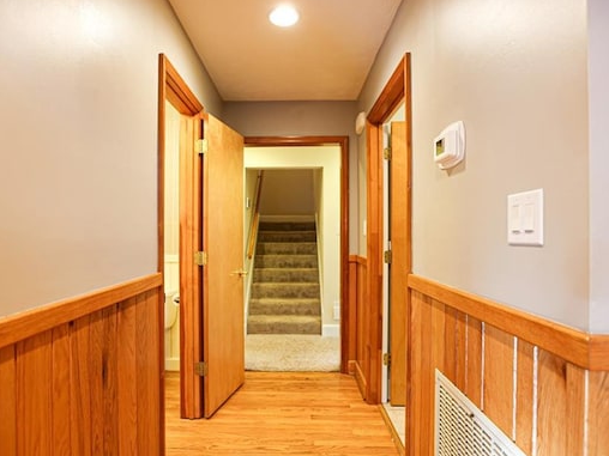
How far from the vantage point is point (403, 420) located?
2388mm

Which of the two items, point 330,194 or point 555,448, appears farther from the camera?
point 330,194

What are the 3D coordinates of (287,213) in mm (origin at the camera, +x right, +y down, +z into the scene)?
(-342, -271, 7308)

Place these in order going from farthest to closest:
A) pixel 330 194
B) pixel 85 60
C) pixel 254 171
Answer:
pixel 254 171 → pixel 330 194 → pixel 85 60

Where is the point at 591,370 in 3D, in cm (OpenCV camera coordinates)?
(53, 26, 73)

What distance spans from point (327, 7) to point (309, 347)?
3.10 metres

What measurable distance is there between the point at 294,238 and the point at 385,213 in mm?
4053

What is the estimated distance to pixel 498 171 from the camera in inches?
40.4

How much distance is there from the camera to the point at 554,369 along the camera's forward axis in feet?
2.75

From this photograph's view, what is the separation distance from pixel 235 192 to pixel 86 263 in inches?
69.9

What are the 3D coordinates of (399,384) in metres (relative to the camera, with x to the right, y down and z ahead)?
(0.64, 1.06, 2.62)

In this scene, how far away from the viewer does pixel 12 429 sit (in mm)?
853

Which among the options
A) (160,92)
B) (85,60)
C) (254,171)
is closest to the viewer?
(85,60)

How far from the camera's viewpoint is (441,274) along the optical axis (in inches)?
54.7

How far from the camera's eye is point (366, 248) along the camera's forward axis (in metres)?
2.86

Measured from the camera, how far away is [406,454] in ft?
5.77

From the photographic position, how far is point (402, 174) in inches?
100

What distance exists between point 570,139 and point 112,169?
128 centimetres

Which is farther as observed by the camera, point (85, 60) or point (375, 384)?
point (375, 384)

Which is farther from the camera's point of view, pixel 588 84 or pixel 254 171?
pixel 254 171

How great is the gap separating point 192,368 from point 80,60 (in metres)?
1.90

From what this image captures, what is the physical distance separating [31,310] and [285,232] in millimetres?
5896

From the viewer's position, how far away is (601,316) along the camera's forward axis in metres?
0.74
